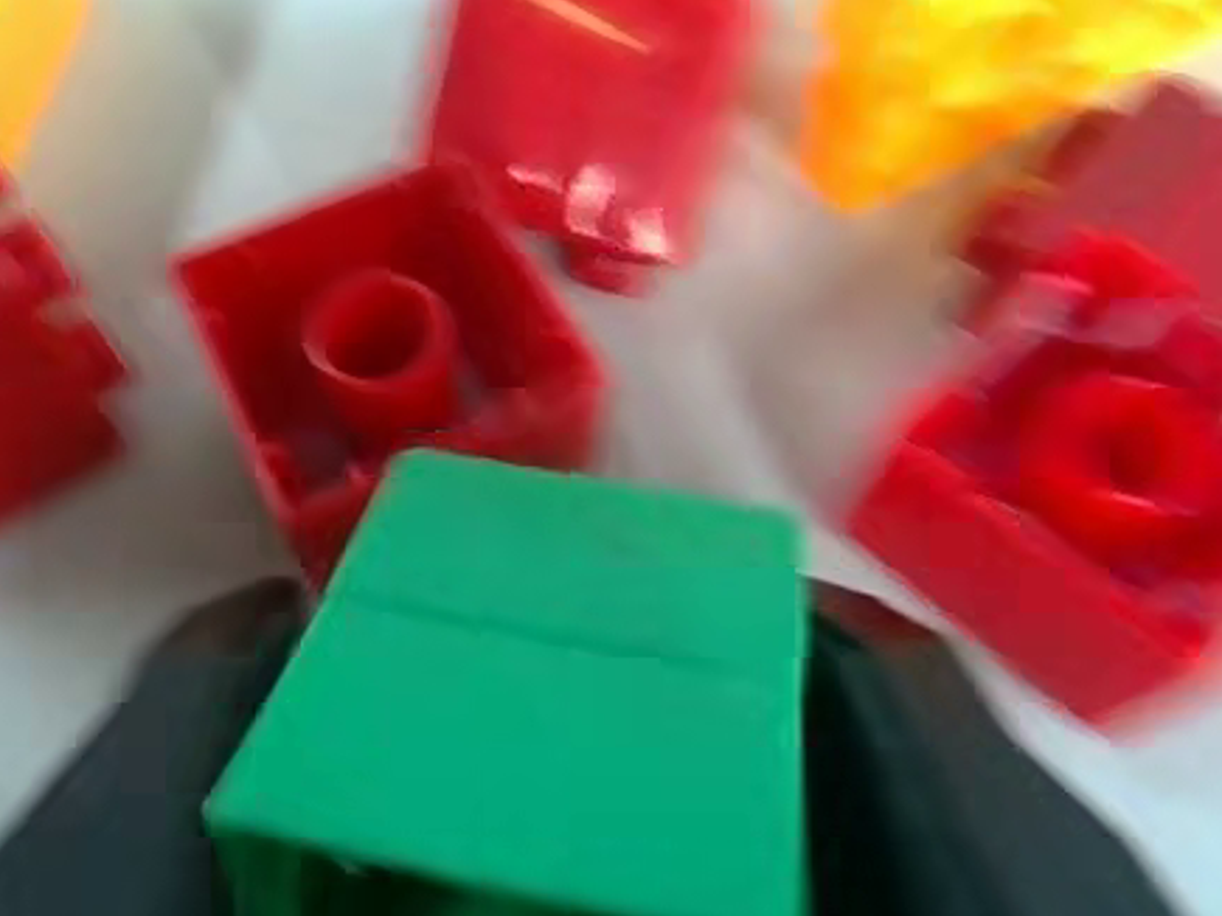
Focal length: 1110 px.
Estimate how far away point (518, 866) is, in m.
0.061
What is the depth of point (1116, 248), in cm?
10.1
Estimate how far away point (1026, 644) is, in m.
0.101
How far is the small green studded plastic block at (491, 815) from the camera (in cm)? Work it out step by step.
Real size ≈ 3.3 cm
Opposite edges: (228, 764), (804, 876)
Size in pixels = sqrt((804 - 228)^2 + (876 - 764)^2) = 587 px
Depth = focal length * real size / size in pixels = 1110 * 3.3 / 587 = 6.2 cm
